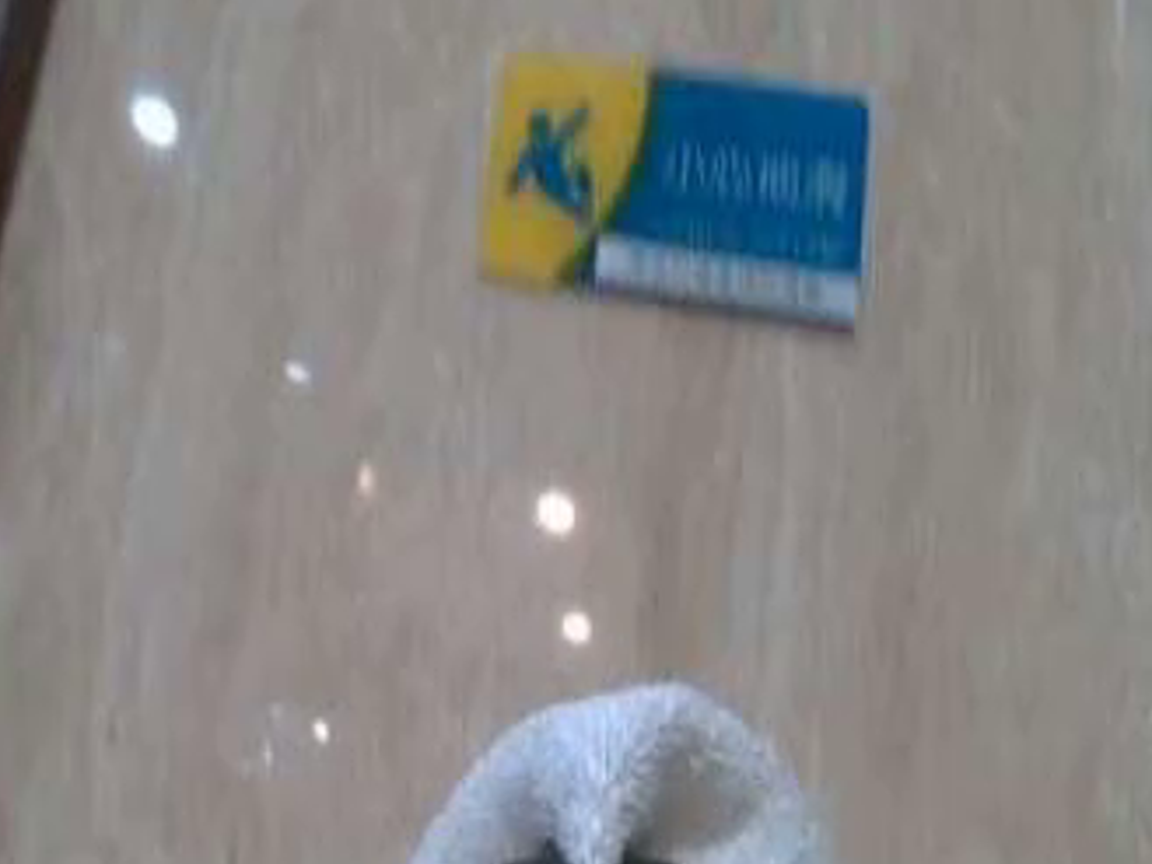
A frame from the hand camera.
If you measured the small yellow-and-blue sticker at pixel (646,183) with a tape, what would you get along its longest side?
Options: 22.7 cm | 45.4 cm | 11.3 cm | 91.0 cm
11.3 cm

